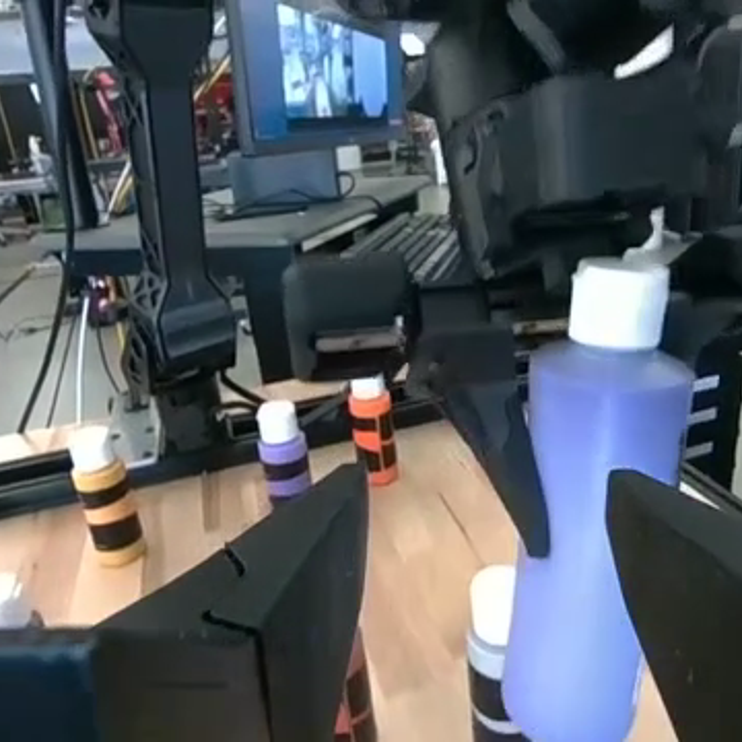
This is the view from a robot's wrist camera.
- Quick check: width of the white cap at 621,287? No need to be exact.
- 0.03 m
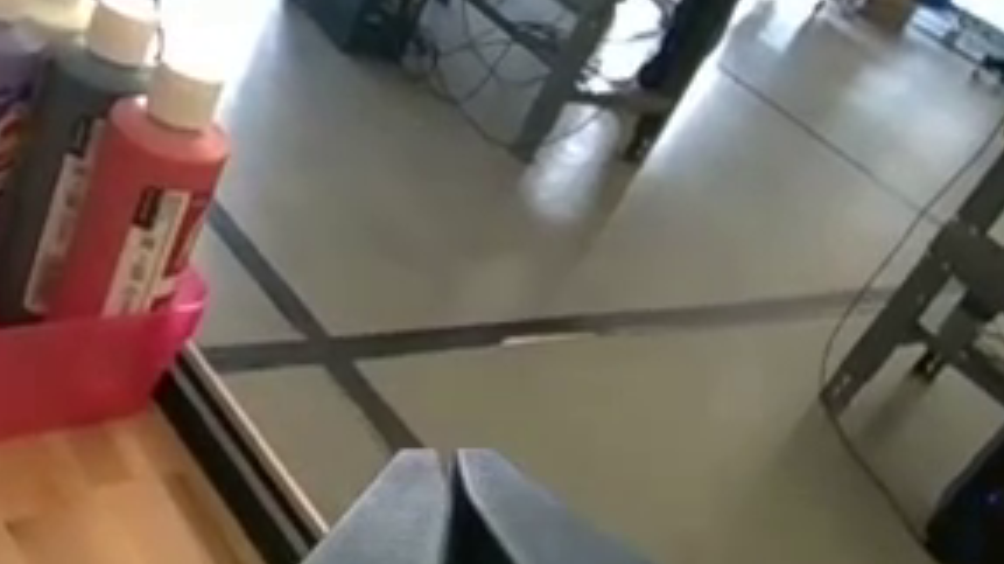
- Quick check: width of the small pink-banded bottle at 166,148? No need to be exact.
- 0.05 m
